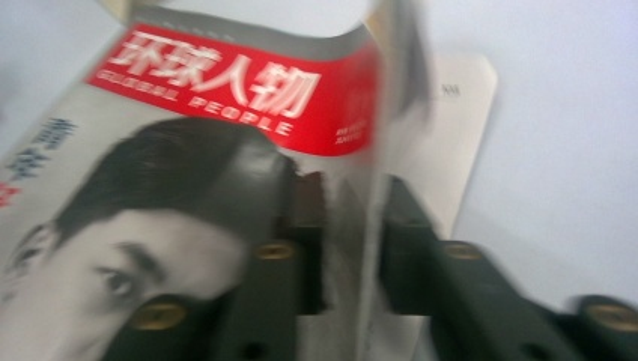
<question>If you measured from the camera, would point (x=110, y=227) or point (x=474, y=36) be closer?</question>
<answer>Point (x=110, y=227)</answer>
<question>Work out whether point (x=483, y=227) or point (x=277, y=60) is the more distant one.</question>
<answer>Point (x=277, y=60)</answer>
<question>I want to know how far point (x=63, y=245) is from the camera. (Unit: m) No need to be exact.</question>
<answer>~0.11 m</answer>
<question>Where along the depth axis is point (x=97, y=215), counting from the camera? (Unit: m) No need to be exact.</question>
<answer>~0.12 m</answer>
<question>how far is it point (x=474, y=36) to point (x=298, y=164)
(Unit: m) No need to be exact.</question>
<answer>~0.11 m</answer>
<question>the depth at point (x=298, y=164)? (Unit: m) No need to be exact.</question>
<answer>~0.12 m</answer>
